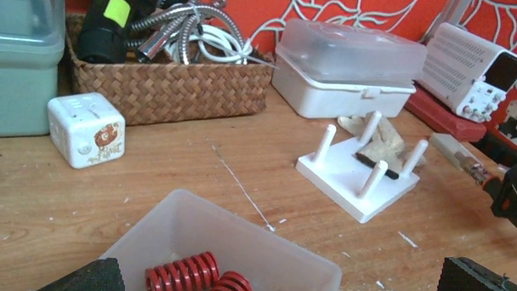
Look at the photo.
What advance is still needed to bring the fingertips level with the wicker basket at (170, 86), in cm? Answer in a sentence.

Along the gripper's pointing direction, the wicker basket at (170, 86) lies ahead of the fingertips by 34.1 centimetres.

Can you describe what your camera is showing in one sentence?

A scratched wooden tabletop against a red wall holds a woven basket of cables and hoses, plastic containers, a small white cube and a white base with four pegs.

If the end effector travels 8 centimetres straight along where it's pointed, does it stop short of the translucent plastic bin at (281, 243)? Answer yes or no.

Yes.

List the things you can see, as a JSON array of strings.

["woven basket", "cables and hoses", "white cube with a cartoon animal on it", "white base with four pegs", "open plastic bin", "red coiled springs", "white box with a clear lid", "teal-tinted plastic container", "wooden tabletop", "red wall"]

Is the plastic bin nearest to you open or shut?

It is open at the top.

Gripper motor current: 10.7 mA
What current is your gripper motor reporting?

10.7 mA

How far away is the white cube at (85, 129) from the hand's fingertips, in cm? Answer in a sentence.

Measured at the fingertips, my distance to the white cube at (85, 129) is 30.3 centimetres.

